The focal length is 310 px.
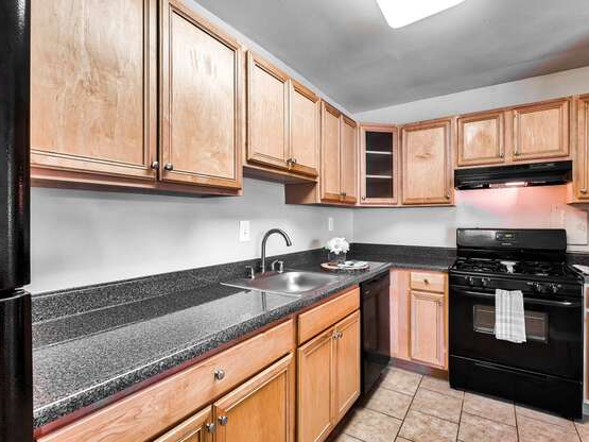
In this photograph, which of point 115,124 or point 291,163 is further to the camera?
point 291,163

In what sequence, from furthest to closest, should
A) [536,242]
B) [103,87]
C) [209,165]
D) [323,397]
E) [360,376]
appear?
[536,242]
[360,376]
[323,397]
[209,165]
[103,87]

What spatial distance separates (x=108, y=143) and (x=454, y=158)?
254 centimetres

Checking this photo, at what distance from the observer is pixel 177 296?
1472 mm

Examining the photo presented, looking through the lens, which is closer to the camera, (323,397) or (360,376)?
(323,397)

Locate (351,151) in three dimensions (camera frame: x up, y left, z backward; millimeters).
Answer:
(618, -511, -2717)

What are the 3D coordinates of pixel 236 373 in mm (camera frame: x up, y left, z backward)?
(-540, 206, -1096)

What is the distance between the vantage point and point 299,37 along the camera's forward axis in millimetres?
2072

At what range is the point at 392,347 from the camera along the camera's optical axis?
2.61m

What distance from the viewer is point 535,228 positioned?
2.53m

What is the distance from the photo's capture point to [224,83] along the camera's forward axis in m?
1.43

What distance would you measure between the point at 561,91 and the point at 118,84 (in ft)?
10.5

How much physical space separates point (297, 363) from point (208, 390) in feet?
1.76

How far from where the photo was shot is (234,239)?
77.1 inches

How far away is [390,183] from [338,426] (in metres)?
2.02

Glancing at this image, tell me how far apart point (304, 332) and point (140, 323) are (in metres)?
0.71

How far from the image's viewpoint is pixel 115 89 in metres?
1.04

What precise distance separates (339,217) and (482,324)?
158 cm

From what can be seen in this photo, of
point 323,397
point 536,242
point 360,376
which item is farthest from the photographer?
point 536,242

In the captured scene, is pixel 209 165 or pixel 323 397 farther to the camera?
pixel 323 397

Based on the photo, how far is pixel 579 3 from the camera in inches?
66.6

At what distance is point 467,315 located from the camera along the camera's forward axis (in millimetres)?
2242

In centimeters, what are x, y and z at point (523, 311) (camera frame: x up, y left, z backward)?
(-62, -156, -206)
